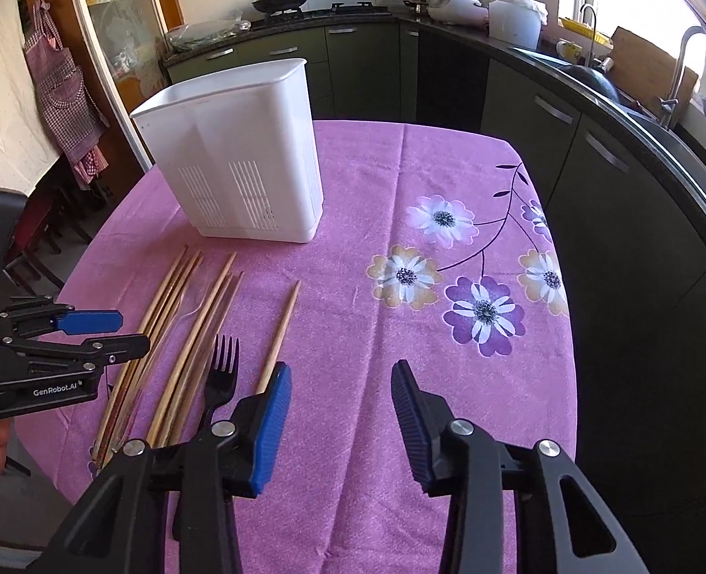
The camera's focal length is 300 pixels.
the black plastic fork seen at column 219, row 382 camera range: 0.205 meters
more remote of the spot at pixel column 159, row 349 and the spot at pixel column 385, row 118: the spot at pixel column 385, row 118
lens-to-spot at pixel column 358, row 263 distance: 0.262 meters
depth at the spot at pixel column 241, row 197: 0.236 meters
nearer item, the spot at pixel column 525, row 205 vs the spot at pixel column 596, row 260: the spot at pixel column 525, row 205
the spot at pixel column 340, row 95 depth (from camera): 1.507 meters
